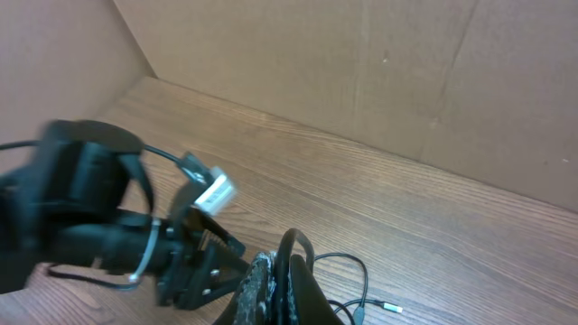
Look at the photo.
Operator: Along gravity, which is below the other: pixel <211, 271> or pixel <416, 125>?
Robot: pixel <416, 125>
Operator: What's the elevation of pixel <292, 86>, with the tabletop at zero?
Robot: ~11.2 centimeters
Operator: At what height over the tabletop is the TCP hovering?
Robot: ~43.7 centimeters
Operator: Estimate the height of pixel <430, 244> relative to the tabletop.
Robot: ~0.0 centimeters
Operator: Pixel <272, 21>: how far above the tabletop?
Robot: ~25.8 centimeters
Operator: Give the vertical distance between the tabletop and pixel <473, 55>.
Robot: ~25.6 centimeters
